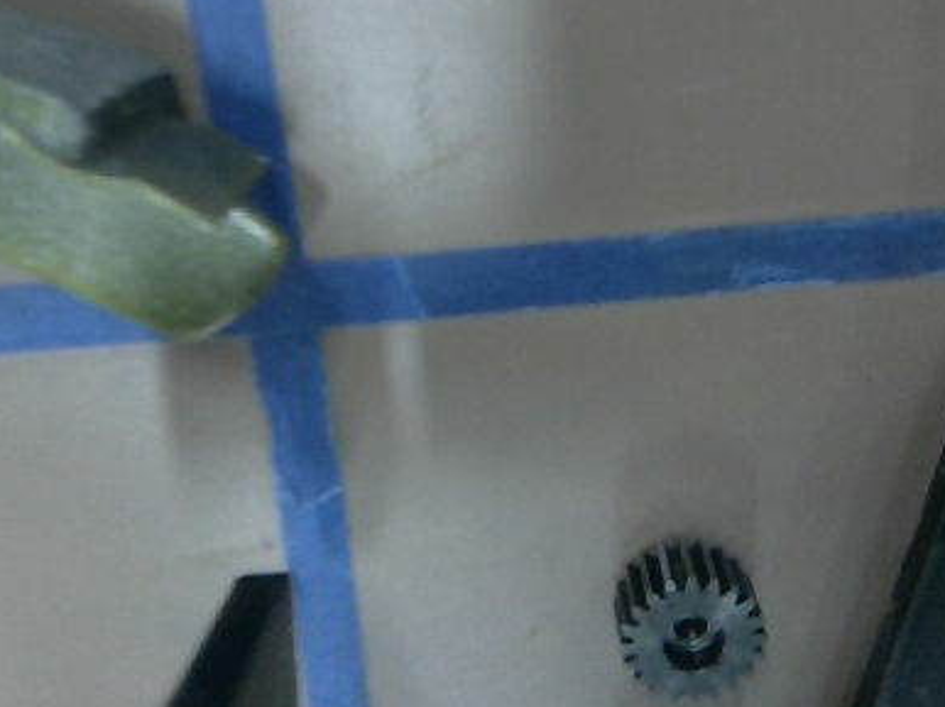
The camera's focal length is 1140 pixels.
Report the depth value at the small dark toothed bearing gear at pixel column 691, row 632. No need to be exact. 7 in.
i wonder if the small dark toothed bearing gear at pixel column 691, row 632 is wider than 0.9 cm yes
